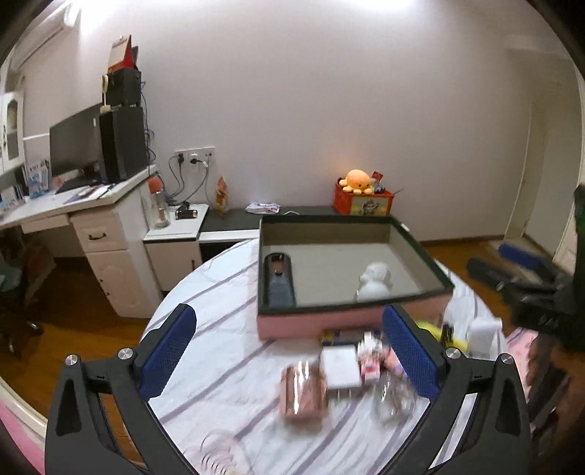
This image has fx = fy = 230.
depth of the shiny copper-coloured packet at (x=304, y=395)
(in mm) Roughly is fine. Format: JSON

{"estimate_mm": 165}

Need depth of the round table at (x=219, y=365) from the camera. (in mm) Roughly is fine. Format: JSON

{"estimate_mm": 219}

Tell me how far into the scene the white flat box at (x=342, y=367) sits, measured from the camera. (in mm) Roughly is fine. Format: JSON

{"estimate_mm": 207}

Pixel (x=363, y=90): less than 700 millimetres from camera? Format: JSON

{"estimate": false}

